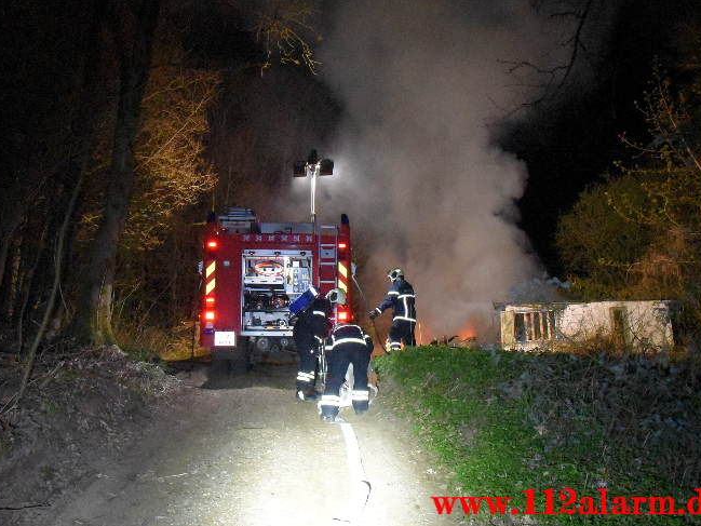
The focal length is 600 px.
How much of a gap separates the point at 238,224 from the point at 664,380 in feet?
24.2

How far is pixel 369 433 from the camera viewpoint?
6009 millimetres

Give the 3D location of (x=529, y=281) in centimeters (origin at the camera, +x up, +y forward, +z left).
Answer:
(-52, 1716, -510)

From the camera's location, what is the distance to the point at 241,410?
6.78 m

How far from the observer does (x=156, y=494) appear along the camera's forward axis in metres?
4.41

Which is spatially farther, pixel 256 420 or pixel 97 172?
pixel 97 172

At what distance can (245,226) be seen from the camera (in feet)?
35.3

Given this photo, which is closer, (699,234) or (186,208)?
(699,234)

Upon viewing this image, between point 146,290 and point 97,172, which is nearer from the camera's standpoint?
point 97,172

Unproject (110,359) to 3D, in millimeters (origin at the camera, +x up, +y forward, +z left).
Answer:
(-1201, 7533, 2993)

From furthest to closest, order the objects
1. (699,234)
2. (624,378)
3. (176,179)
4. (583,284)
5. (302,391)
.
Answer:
(583,284) → (176,179) → (699,234) → (302,391) → (624,378)

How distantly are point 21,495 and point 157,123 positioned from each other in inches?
352

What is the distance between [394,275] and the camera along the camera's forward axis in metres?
9.76

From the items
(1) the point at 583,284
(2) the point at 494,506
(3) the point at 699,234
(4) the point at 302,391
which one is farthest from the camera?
(1) the point at 583,284

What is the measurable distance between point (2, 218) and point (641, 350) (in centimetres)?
732

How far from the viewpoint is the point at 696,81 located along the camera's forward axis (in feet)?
37.1

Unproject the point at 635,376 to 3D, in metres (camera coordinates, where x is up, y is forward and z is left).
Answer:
(-1.05, 5.57, -2.63)

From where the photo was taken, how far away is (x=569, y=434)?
485 centimetres

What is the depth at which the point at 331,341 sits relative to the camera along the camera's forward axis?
7.55 m

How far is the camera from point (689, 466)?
4.20m

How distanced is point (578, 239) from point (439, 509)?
21736 millimetres

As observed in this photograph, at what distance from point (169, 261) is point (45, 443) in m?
17.5

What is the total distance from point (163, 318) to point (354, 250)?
29.2 feet
